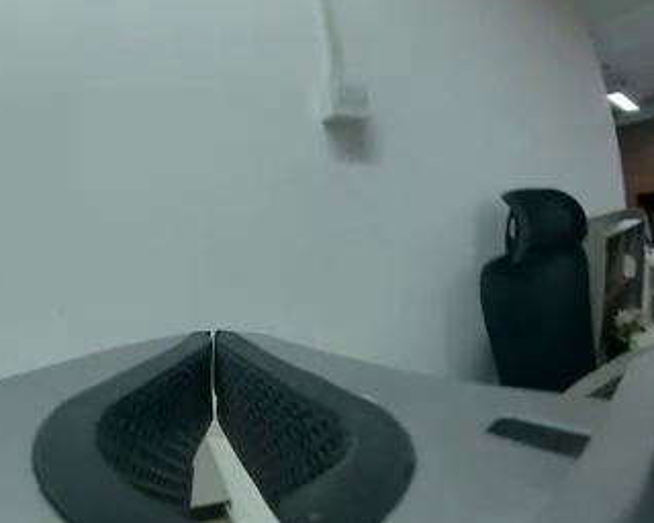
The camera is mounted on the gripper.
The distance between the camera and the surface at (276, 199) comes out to 0.54 metres.
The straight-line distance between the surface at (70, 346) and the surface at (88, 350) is 0.03 metres.
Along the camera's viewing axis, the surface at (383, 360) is 0.69 metres out.
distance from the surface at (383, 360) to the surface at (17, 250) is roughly 0.73 metres
